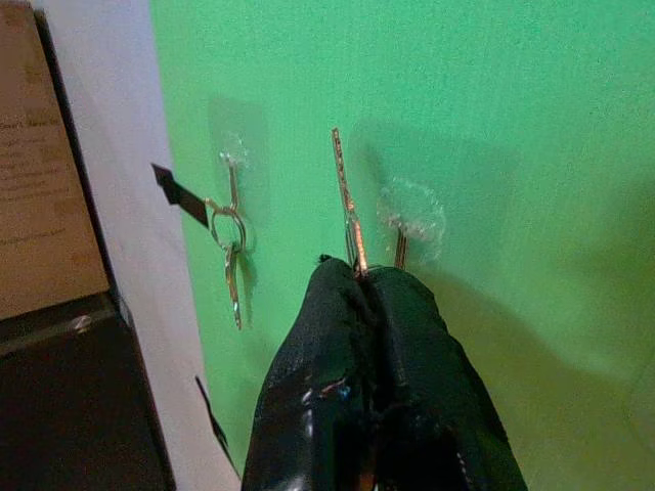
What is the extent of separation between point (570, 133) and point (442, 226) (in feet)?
0.119

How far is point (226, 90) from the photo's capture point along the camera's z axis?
176 millimetres

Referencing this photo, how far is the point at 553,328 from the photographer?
8.9 centimetres

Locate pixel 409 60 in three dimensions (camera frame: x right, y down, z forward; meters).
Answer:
(0.020, -0.044, 0.098)

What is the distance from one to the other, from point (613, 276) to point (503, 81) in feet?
0.141

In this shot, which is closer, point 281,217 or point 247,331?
point 281,217

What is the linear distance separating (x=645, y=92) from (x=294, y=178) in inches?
4.23

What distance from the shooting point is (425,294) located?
9.5 cm

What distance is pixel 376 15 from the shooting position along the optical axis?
0.102 metres

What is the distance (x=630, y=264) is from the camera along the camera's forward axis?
0.242 ft

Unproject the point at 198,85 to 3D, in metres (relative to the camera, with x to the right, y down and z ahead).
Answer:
(-0.061, -0.076, 0.198)

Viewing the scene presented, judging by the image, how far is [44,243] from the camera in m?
0.579

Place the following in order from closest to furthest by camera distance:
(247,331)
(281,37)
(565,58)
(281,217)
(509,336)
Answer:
(565,58)
(509,336)
(281,37)
(281,217)
(247,331)

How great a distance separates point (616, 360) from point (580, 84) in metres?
0.053

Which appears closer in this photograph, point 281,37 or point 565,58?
point 565,58

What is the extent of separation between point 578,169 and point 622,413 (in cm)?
5.0

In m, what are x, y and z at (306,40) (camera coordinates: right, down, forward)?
(-0.006, -0.062, 0.126)

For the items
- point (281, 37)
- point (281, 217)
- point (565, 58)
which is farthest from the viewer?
point (281, 217)

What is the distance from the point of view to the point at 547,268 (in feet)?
0.282

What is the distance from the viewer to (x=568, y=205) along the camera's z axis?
7.9 centimetres

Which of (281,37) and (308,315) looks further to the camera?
(281,37)

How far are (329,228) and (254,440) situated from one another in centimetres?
8.8

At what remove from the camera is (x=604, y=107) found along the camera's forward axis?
0.069 meters
